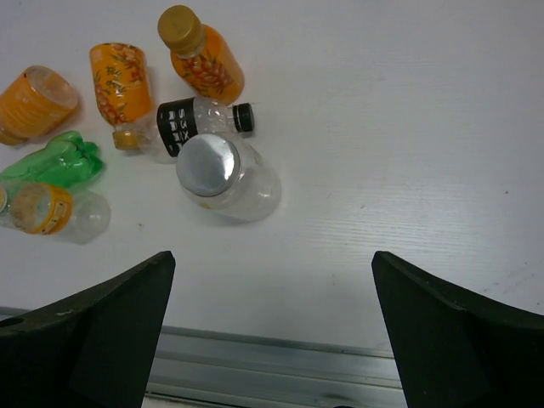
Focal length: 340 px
- If a tape measure were stretched from the black cap @ [244, 118] to the speckled label @ [119, 85], which way would it unroll in the image, right or left?
- Left.
- Which arrow key, right or left, moves a cursor on this image from the black cap @ [244, 118] toward the speckled label @ [119, 85]?
- Left.
- If a level laser beam moves upward across the image from its bottom, which of the tan cap @ [179, 28] or the black cap @ [244, 118] does it cross first?
- The black cap.
